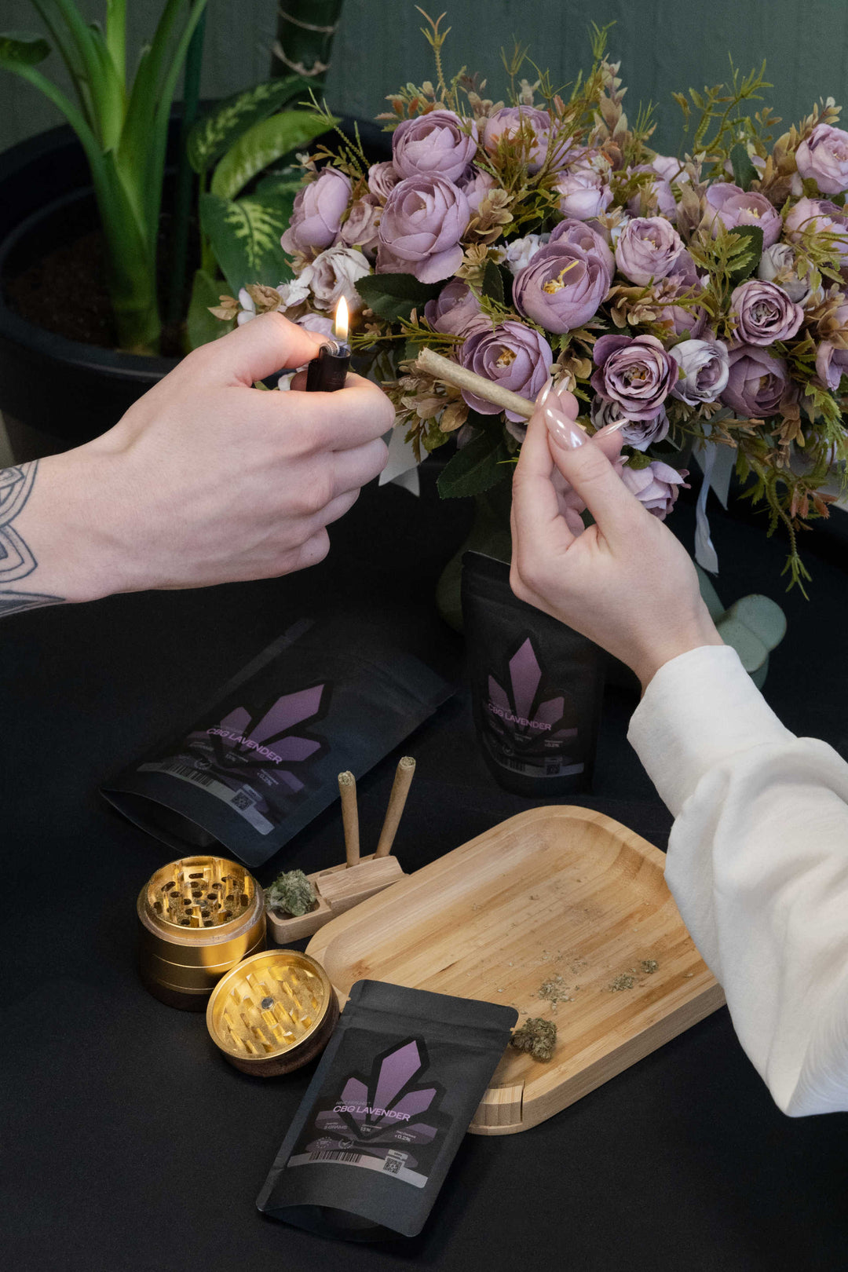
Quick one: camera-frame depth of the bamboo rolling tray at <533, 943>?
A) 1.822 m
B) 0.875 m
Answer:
B
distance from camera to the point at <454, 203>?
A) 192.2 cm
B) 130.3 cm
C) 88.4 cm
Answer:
C
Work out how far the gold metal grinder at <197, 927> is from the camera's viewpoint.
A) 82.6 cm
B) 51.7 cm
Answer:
A
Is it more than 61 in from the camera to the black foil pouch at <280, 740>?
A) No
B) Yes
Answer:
A
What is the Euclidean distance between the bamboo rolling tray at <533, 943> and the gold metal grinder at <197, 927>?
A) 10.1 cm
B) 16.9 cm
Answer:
B
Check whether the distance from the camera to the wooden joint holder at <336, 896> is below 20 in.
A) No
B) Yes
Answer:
A
